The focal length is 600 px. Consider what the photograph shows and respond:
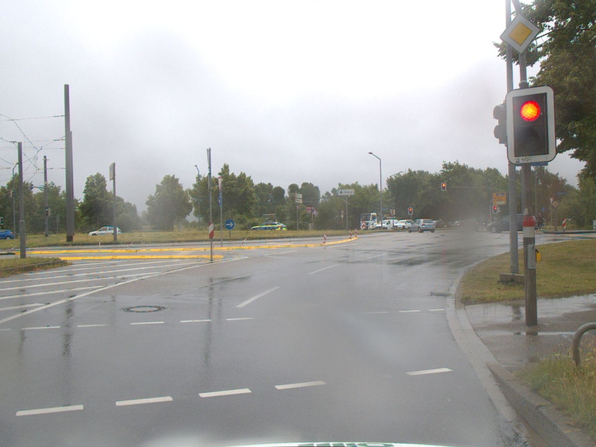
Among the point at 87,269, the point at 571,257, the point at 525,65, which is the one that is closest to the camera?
the point at 525,65

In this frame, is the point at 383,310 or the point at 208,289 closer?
the point at 383,310

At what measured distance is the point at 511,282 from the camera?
12.4 metres

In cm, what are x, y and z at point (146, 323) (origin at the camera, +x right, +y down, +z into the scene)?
(-218, 137, 870)

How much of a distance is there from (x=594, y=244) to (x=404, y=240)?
392 inches

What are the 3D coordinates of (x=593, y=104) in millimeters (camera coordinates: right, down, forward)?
(7704, -2963, 15482)

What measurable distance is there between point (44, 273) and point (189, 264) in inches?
168

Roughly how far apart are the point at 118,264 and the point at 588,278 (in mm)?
13650

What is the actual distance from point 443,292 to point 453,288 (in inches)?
30.3

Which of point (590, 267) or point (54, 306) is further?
point (590, 267)

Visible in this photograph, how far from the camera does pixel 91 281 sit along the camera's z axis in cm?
1461

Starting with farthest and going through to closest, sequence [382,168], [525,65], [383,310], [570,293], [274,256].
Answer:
[382,168] → [274,256] → [570,293] → [383,310] → [525,65]

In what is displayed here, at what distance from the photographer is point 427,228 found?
63856mm

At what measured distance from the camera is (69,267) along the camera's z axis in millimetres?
18167

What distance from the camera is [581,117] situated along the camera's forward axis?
16.5 m

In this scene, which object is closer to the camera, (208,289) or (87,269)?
(87,269)

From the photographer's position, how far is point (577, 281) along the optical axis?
511 inches

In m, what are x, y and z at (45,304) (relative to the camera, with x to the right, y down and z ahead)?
(-4.35, 1.34, 10.50)

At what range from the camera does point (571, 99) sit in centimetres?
1534

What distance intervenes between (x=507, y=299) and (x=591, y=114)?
7.94 meters

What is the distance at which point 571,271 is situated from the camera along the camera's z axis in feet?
50.3

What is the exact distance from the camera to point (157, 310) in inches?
395

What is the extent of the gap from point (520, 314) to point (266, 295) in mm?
4886
